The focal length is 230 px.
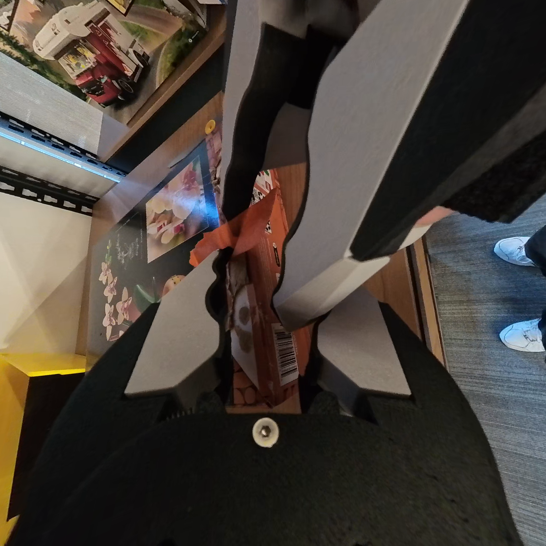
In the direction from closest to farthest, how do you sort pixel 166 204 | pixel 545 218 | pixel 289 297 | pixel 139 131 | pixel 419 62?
pixel 419 62, pixel 289 297, pixel 166 204, pixel 139 131, pixel 545 218

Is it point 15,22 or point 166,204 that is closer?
point 166,204

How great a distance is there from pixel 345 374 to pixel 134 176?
485 millimetres

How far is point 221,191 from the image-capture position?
118 mm

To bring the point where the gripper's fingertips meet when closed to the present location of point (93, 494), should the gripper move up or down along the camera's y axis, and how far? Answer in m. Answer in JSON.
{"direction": "down", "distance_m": 0.055}

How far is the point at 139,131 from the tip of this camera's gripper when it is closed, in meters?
0.483

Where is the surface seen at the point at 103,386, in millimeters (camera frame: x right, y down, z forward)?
(-47, 31, 63)

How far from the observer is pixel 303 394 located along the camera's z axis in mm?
151

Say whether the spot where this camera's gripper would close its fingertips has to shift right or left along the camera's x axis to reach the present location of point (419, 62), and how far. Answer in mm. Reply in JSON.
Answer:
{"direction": "right", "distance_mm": 21}

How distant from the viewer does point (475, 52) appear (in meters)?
0.028

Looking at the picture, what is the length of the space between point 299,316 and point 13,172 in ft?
2.022

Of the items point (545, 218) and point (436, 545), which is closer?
point (436, 545)

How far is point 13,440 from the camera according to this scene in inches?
15.60

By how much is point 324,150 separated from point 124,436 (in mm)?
80

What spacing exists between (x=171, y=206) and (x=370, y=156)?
0.629 ft

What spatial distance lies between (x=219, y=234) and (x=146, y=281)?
0.103 metres

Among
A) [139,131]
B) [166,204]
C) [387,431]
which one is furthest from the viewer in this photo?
[139,131]

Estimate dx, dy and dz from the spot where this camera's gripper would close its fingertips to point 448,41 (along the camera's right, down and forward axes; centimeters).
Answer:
(2.3, -1.6, -12.3)

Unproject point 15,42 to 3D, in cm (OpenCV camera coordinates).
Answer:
(-35.9, -32.2, 32.0)

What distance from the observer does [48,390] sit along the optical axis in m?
0.346

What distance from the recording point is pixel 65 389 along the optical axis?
1.187ft

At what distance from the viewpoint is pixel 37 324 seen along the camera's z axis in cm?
44.5

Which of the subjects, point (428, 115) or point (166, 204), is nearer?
point (428, 115)

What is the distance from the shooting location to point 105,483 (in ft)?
0.142

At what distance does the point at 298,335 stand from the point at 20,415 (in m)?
0.574

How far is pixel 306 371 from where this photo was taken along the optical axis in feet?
0.445

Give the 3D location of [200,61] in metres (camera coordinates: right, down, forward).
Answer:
(-0.105, -0.307, 0.333)
